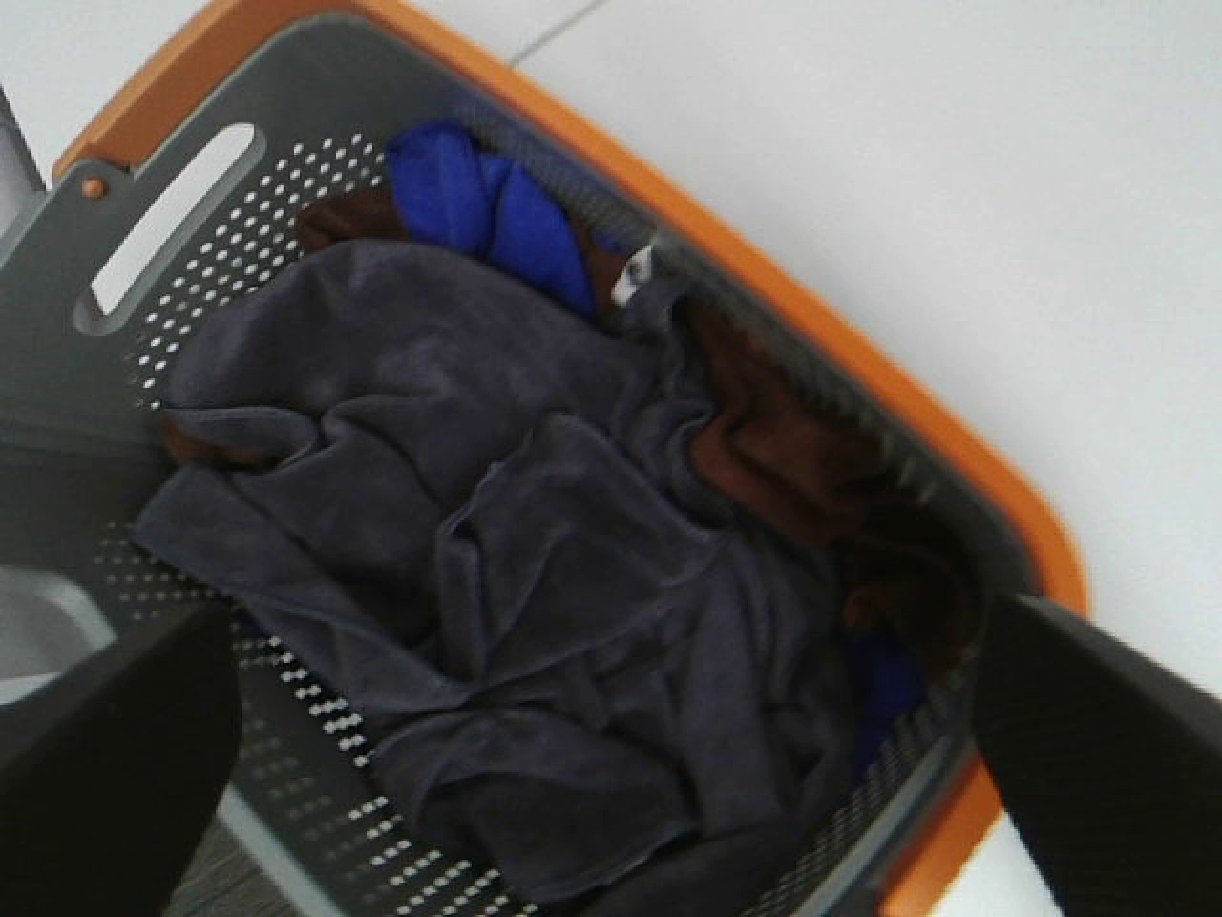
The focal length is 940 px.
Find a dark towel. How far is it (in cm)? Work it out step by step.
Pixel: (592, 669)
Edge pixels: (277, 277), (800, 834)
Span in pixels = √((800 − 277)² + (834 − 277)²) = 764 px
Physical span ≈ 31.7 cm
Depth = focal length × physical span / span in pixels = 940 × 31.7 / 764 = 39.0 cm
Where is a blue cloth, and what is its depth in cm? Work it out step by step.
Pixel: (464, 199)
Edge pixels: (387, 162), (579, 247)
Span in pixels = √((579 − 387)² + (247 − 162)²) = 210 px
Physical span ≈ 9.7 cm
Depth = focal length × physical span / span in pixels = 940 × 9.7 / 210 = 43.4 cm
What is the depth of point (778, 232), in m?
0.479
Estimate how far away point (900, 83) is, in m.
0.476
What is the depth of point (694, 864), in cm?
35.8
